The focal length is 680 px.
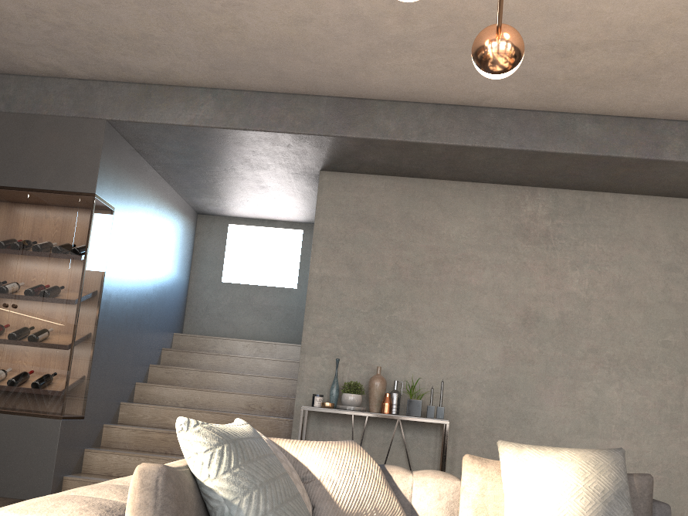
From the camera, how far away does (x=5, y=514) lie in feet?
4.17

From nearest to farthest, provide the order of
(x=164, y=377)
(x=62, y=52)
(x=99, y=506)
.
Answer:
(x=99, y=506)
(x=62, y=52)
(x=164, y=377)

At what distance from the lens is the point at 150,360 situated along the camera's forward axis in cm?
630

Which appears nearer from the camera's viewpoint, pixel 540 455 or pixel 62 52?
pixel 540 455

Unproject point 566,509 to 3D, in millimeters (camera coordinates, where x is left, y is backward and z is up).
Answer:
(-844, -2492, -950)

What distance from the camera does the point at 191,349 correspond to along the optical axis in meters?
6.87

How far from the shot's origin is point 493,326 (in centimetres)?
536

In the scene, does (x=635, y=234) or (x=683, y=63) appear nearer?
(x=683, y=63)

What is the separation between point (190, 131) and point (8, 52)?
1.31 meters

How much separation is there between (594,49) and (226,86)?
2.53m

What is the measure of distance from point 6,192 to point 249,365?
2.59m

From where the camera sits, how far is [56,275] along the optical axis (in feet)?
16.2

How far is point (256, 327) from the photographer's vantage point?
283 inches

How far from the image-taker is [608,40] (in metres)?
4.02

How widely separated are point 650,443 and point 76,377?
4.32 meters

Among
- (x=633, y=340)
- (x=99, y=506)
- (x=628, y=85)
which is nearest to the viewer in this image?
(x=99, y=506)

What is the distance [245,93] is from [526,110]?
202cm

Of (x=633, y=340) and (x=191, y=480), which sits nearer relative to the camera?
(x=191, y=480)

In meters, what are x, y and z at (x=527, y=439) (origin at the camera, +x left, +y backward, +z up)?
(-1.42, -5.14, -1.40)

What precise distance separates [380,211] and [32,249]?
8.66 ft

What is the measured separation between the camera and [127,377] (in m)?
5.80

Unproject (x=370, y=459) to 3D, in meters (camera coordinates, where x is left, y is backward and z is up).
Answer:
(-0.11, -2.80, -0.85)

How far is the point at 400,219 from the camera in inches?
221
